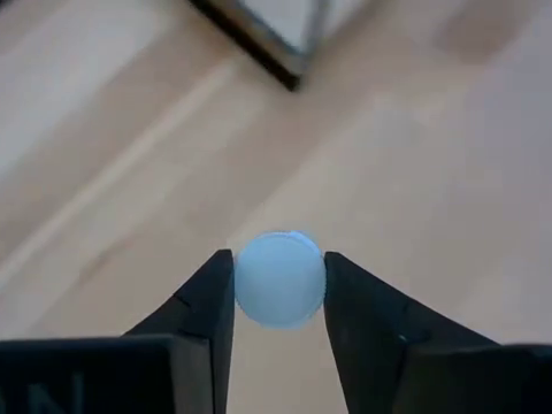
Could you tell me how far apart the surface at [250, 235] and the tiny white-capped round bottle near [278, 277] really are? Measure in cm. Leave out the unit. 14.7
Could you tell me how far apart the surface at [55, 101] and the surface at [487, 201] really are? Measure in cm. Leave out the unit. 30.9
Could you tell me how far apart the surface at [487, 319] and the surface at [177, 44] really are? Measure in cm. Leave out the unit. 28.4
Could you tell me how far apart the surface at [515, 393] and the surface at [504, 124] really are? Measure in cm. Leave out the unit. 28.6
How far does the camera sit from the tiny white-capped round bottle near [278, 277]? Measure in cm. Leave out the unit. 10.1
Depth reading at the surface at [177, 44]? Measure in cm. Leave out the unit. 26.6
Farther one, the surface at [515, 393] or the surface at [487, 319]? surface at [487, 319]
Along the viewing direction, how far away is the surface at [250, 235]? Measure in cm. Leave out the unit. 24.7
